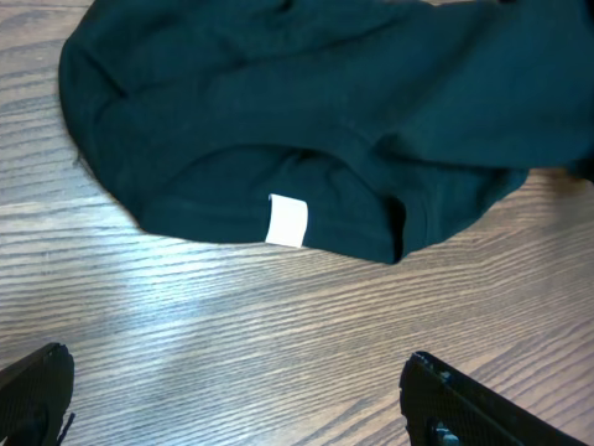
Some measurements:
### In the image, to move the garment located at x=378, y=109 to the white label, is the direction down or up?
Down

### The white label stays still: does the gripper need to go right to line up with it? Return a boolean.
True

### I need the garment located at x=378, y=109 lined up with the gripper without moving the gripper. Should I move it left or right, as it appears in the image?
Left

